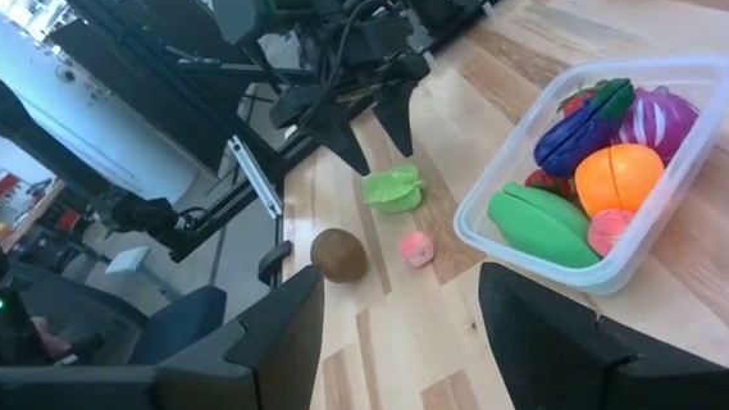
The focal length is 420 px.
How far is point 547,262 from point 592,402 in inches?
7.43

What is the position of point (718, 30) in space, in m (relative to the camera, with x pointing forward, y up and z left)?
(0.331, 0.139, -0.281)

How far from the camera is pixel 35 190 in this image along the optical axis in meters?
3.585

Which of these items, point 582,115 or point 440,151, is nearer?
point 582,115

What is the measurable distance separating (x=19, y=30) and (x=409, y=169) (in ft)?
14.651

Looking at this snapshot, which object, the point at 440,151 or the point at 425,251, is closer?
the point at 425,251

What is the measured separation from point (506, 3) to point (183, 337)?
3.937ft

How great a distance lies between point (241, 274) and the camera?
2389 mm

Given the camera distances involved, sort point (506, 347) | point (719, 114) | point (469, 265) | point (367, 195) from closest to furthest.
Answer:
point (506, 347), point (719, 114), point (469, 265), point (367, 195)

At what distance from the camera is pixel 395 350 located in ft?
1.102

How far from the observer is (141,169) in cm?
383.5

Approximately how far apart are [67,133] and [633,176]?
14.267 ft

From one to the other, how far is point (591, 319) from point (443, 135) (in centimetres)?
43.2

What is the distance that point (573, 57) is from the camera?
1.392ft

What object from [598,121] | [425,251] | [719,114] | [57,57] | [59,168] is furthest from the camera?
[57,57]

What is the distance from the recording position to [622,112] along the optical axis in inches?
10.55

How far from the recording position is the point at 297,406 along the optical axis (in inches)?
3.18

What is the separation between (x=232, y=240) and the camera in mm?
2803

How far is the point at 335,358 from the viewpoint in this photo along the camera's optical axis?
1.226 ft

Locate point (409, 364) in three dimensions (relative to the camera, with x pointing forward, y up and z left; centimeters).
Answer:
(32.0, -12.3, -3.5)

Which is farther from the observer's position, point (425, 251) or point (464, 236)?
point (425, 251)

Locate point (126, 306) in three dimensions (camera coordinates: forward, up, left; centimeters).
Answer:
(144.8, -35.8, 83.9)

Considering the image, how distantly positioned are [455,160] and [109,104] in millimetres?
4071
